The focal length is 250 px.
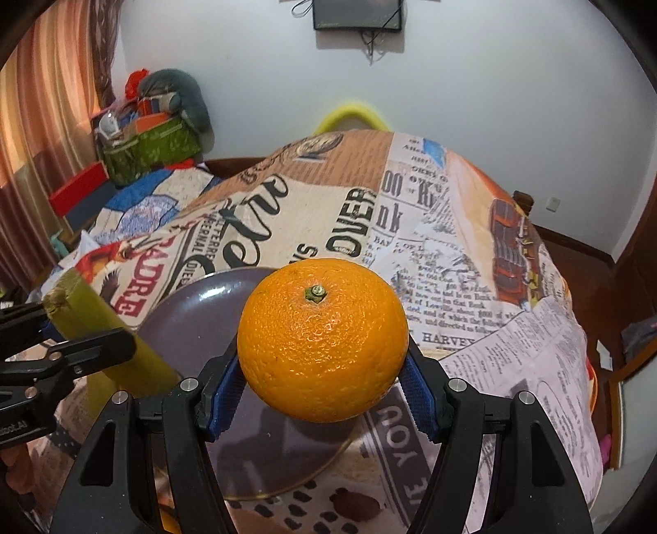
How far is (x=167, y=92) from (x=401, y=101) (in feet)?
4.297

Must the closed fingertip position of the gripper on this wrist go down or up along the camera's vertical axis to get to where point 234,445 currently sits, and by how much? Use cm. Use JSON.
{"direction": "down", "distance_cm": 7.7}

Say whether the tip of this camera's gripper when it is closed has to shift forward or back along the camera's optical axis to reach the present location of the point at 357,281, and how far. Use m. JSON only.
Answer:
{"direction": "back", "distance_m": 0.041}

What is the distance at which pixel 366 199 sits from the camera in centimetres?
33.1

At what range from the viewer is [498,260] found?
0.858 ft

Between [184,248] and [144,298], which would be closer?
[144,298]

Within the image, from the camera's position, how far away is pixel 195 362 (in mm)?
176

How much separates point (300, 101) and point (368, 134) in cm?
93.6

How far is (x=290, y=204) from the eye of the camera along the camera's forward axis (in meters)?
0.343

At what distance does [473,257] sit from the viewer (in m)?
0.268

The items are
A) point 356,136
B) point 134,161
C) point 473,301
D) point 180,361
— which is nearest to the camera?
point 180,361

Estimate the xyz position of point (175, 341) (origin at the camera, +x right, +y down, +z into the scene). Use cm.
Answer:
(-12.4, 5.9, 18.7)

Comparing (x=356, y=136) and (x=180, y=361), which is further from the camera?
(x=356, y=136)

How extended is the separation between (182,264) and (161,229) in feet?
0.460

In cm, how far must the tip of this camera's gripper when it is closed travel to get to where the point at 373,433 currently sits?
7.5

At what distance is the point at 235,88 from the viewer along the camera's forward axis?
43.54 inches

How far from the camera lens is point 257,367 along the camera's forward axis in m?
0.077

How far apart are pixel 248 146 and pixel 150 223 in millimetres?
944

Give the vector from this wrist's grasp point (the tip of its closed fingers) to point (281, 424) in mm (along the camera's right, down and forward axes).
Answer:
(-27, 63, 15)

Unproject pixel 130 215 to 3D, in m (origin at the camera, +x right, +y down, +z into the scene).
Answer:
(-0.640, -0.194, 0.664)

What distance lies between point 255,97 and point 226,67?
0.933 feet

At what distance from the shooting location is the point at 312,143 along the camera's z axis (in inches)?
18.30

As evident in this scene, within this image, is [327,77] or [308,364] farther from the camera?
[327,77]

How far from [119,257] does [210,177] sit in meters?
0.634

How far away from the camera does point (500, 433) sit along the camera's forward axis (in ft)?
0.179

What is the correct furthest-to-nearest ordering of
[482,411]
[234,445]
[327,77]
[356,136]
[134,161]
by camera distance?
1. [134,161]
2. [327,77]
3. [356,136]
4. [234,445]
5. [482,411]

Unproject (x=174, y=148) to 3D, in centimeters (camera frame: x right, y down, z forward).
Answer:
(-87.4, -73.9, 120.0)
